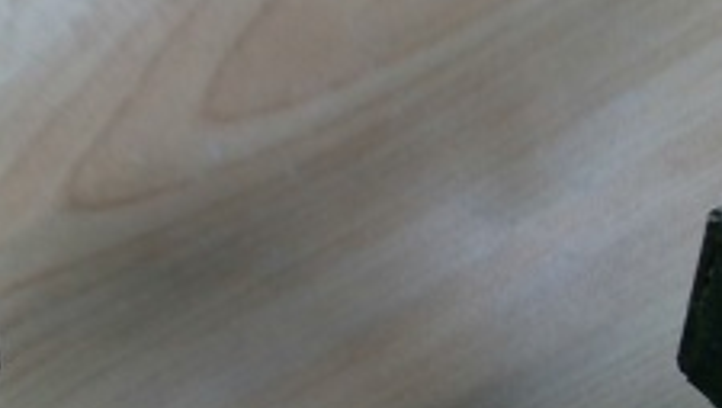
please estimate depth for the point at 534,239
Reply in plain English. The point at 534,239 is at a depth of 4.9 in.
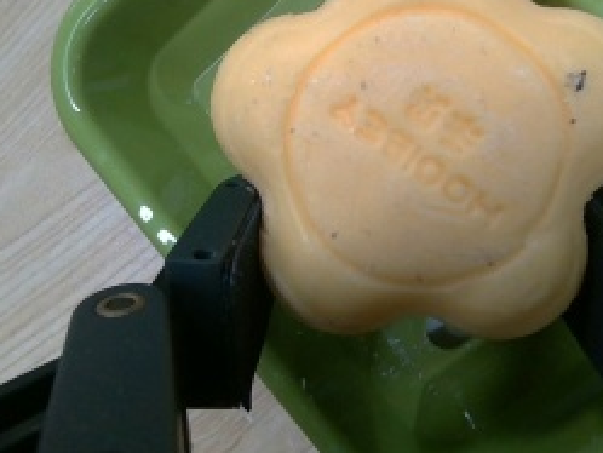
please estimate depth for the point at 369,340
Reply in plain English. The point at 369,340 is at a depth of 4.9 in.
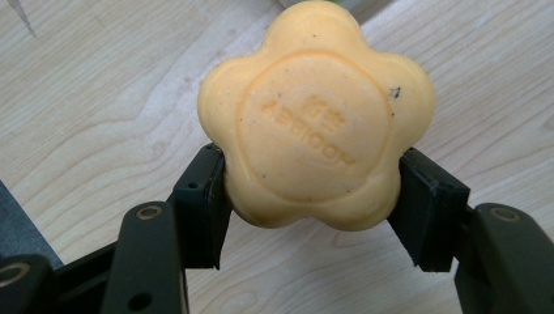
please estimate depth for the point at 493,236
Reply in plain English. The point at 493,236 is at a depth of 2.4 in.
